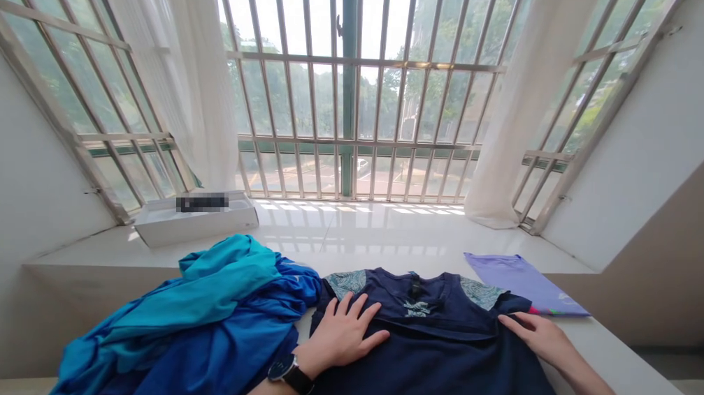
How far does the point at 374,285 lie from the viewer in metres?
0.49

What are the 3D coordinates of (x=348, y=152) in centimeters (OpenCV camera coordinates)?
(-1.1, -31.8, 120.2)

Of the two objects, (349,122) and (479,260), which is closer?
(479,260)

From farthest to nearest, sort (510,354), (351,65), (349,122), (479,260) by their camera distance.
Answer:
1. (349,122)
2. (351,65)
3. (479,260)
4. (510,354)

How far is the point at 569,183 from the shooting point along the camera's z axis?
29.10 inches

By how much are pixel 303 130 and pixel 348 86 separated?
1.092 ft

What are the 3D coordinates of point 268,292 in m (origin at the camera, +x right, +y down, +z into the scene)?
(-0.155, 0.235, 0.404)

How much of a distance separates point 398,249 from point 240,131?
127.5 centimetres

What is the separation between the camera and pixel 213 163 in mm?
1126

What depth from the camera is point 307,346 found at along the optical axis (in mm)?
310

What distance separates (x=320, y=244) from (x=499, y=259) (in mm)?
1207

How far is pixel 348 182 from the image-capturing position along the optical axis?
1293 millimetres

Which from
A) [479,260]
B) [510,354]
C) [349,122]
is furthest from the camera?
[349,122]

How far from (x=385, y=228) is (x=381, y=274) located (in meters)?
0.87

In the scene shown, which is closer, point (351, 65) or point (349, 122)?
point (351, 65)

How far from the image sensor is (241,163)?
1.25 m

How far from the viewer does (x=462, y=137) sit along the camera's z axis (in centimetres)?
112.4

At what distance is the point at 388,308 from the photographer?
0.42 m

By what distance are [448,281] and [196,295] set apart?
0.51 m

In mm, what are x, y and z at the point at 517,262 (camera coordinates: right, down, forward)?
(461, 239, 542)

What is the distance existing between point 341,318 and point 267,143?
1097mm

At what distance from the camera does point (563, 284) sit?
1244 millimetres
